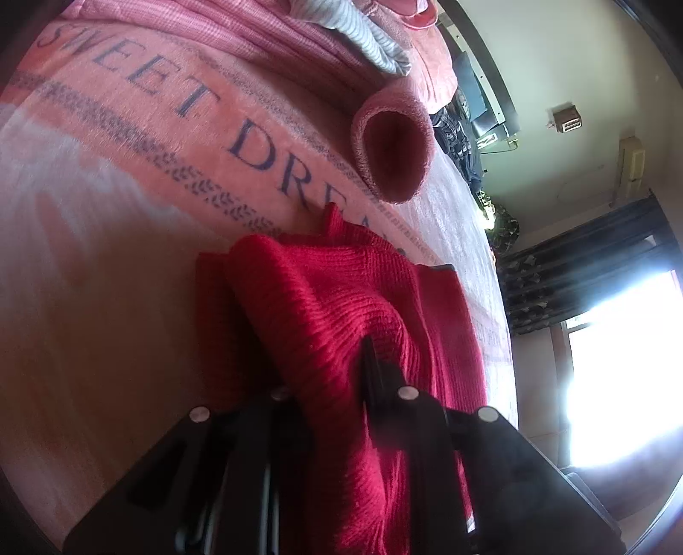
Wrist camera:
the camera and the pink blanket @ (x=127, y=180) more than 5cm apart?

Yes.

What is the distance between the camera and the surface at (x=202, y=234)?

The surface at (x=202, y=234) lies at roughly 11.2cm from the camera.

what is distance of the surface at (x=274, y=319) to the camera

From the viewpoint of this photo, the surface at (x=274, y=319) is 8.5cm away.

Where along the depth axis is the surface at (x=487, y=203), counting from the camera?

From the viewpoint of this photo, the surface at (x=487, y=203) is 176.1cm away.

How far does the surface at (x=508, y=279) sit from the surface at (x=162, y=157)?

The straight-line distance between the surface at (x=162, y=157) and the surface at (x=508, y=279) is 299.0cm.

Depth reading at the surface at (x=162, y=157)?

The distance from the camera to the surface at (x=162, y=157) is 9.8cm.

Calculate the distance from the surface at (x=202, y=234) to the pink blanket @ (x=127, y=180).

The 3D distance between the surface at (x=202, y=234) and the pink blanket @ (x=127, y=180) comes to 4.8cm.

